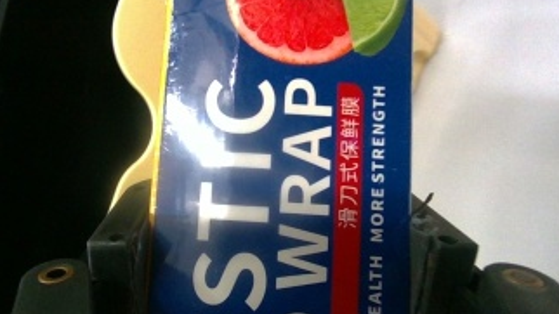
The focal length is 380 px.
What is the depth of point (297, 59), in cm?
8.1
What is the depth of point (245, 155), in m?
0.08
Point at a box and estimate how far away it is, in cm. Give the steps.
Position in the image: (283, 189)
Endpoints: (155, 188), (408, 190)
Size in the image = √((408 − 155)² + (190 − 188)²) = 253 px
Actual size ≈ 5.2 cm
Distance = focal length × actual size / size in the image = 380 × 5.2 / 253 = 7.8 cm
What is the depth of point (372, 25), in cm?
8.1
